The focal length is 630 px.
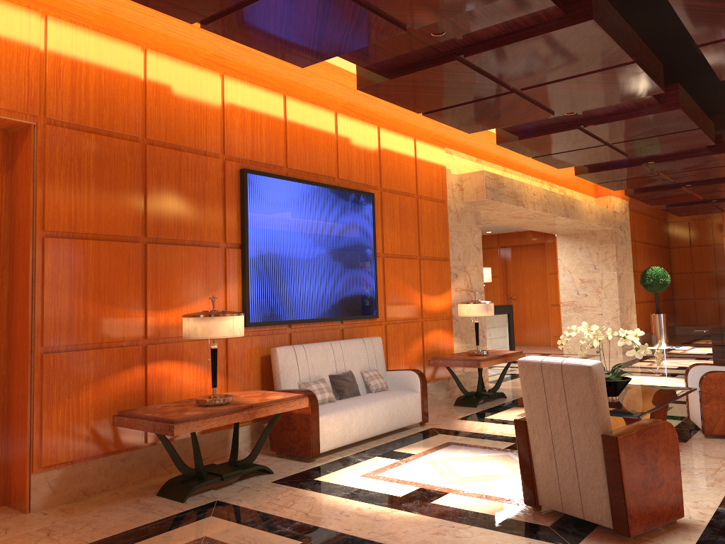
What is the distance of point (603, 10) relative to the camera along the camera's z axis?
4.71m

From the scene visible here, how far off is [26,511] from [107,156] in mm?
2534

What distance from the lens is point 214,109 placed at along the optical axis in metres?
5.62

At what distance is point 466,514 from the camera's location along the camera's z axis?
3.86m

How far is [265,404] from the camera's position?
469 cm

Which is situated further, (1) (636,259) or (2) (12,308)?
(1) (636,259)

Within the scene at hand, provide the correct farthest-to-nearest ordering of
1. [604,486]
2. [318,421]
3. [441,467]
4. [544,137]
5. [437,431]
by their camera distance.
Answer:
1. [544,137]
2. [437,431]
3. [318,421]
4. [441,467]
5. [604,486]

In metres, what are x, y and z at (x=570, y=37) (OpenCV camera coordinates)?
(1.58, -1.60, 4.78)

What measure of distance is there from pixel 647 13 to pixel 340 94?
3300 mm

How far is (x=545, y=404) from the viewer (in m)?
3.69

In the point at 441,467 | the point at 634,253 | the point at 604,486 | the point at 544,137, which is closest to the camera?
the point at 604,486

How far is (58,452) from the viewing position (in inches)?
169

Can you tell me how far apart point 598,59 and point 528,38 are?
858 mm

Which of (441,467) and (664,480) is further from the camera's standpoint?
(441,467)

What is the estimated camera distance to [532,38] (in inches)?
188

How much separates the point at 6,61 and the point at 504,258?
14441 mm

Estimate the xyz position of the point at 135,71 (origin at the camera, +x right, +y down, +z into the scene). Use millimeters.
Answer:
(-1814, -1398, 5014)

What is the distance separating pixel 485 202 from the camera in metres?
9.39

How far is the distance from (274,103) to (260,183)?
34.7 inches

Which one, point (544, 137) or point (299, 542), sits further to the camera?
point (544, 137)

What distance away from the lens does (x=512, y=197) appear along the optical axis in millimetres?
9759

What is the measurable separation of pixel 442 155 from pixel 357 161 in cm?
197

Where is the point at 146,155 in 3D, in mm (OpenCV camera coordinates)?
(-1730, -733, 5036)
